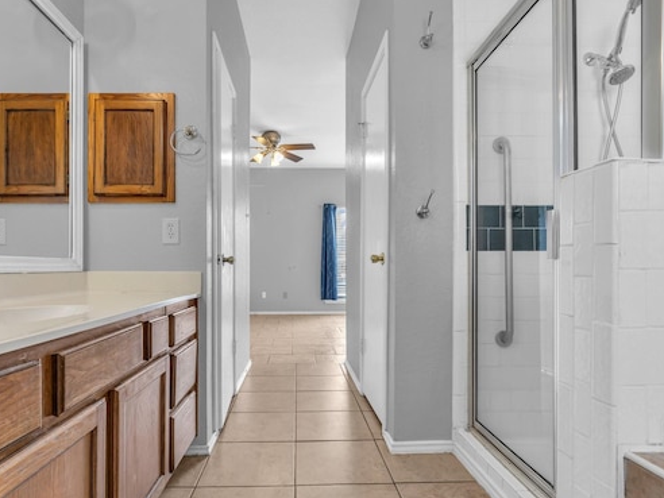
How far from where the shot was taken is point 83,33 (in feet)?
6.11

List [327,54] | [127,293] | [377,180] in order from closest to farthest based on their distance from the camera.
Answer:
1. [127,293]
2. [377,180]
3. [327,54]

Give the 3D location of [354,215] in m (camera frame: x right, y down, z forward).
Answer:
(0.17, -0.26, 3.38)

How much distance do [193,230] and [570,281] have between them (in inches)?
57.9

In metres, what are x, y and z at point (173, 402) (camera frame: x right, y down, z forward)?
(-0.59, 0.57, 1.54)

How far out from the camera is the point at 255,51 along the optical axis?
143 inches

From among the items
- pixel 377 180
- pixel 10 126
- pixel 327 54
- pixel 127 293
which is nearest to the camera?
pixel 10 126

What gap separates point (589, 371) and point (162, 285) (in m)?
1.60

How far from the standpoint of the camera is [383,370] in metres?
2.20

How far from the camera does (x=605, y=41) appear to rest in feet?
5.13

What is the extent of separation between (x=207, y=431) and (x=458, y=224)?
1.51 metres

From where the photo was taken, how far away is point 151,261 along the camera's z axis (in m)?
1.88

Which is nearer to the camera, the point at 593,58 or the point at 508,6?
the point at 593,58

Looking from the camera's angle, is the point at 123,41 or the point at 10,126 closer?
the point at 10,126

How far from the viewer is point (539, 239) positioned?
1832 millimetres

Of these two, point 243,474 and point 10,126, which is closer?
point 10,126

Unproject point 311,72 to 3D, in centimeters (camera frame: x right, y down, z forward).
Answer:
(-20, -166, 406)

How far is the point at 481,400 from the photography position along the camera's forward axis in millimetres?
1964

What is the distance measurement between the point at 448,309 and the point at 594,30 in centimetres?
120

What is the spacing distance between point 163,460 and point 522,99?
78.7 inches

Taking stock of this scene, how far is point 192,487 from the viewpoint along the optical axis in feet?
5.40

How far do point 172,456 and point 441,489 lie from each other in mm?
1056

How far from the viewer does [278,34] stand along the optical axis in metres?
3.37
